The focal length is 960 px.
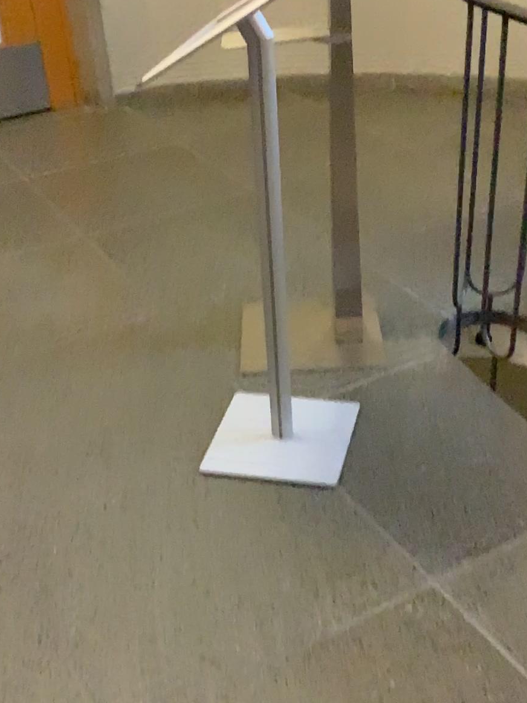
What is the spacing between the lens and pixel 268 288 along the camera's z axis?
2.06 m

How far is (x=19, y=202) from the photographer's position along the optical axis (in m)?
3.79

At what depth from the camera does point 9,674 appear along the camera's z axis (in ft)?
5.82

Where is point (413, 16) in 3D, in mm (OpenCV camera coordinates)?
(695, -1551, 4485)

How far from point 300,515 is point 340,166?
0.89 m

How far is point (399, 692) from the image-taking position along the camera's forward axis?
66.3 inches

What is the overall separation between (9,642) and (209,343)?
1.14 m

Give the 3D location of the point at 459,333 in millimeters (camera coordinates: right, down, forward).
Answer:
(501, -45, 2470)

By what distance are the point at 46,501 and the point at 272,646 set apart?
688 millimetres

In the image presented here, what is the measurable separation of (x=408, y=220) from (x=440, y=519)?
5.16ft

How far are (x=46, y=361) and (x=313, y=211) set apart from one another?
1.13 meters

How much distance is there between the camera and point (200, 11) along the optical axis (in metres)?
4.52

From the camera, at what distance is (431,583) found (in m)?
1.90

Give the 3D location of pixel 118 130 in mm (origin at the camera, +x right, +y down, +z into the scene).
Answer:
(-669, -1024, 4479)

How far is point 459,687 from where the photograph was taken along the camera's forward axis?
5.53 ft

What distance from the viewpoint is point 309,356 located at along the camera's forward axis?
8.55ft

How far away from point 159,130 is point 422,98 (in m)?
1.29

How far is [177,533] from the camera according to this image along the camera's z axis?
2.08 meters
